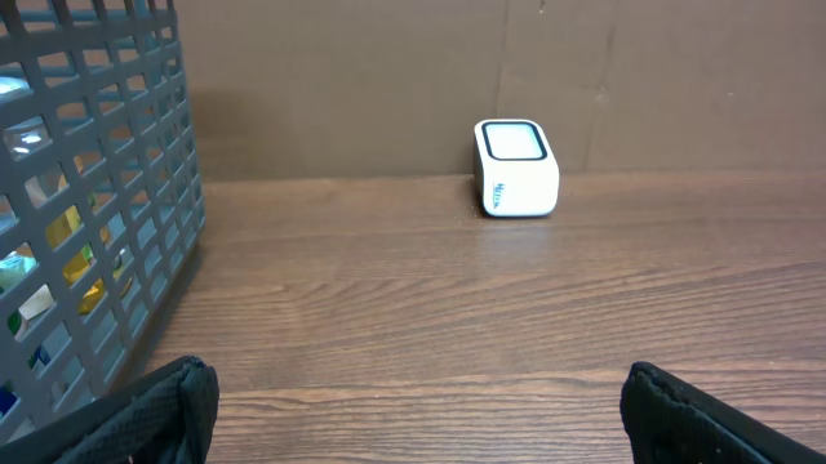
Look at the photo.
What advance is still needed to bring the fingertips level with the white scanner in meters? Answer in JSON. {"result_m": 0.397}
What's the sideways correction so the jaws line up with the white scanner in meters? Answer in JSON. Count left as positive. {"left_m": -0.118}
